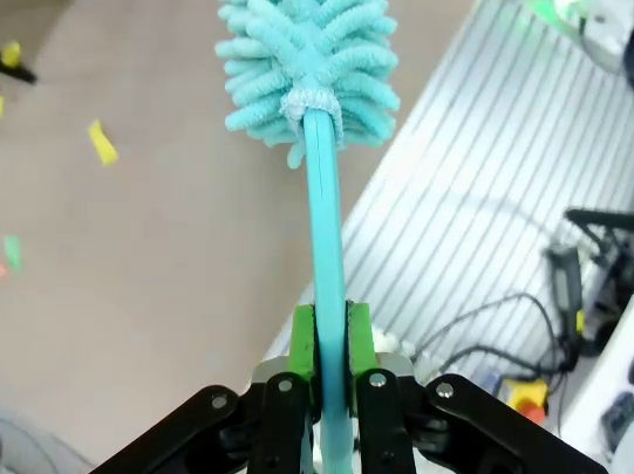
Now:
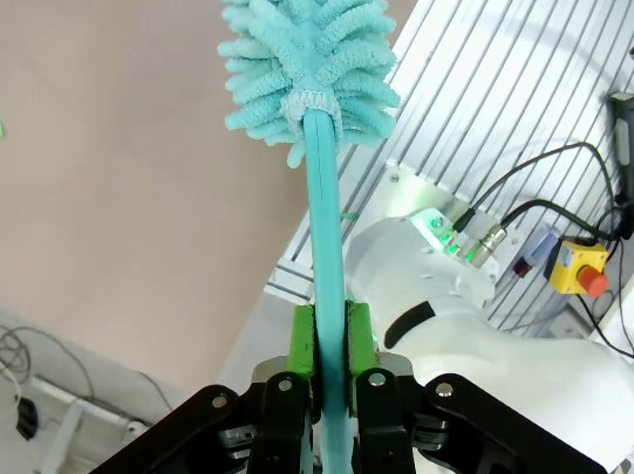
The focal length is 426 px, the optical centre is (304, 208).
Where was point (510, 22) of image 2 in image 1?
[455, 193]
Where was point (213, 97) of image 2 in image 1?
[197, 266]
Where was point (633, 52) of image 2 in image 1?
[568, 214]
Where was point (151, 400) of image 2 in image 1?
out of view
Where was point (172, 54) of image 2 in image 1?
[166, 228]
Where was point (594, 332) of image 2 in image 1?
hidden
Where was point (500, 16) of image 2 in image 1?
[447, 189]
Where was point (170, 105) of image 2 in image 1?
[162, 269]
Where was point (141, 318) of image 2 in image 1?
[125, 432]
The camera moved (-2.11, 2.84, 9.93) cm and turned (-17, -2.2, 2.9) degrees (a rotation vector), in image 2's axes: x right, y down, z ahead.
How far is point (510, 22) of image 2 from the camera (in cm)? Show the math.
In image 1: (455, 193)
Lens distortion: too large to triangulate
Estimated depth ≈ 46.0 cm
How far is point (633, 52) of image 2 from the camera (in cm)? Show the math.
In image 1: (568, 214)
Lens distortion: too large to triangulate
Estimated depth ≈ 37.5 cm
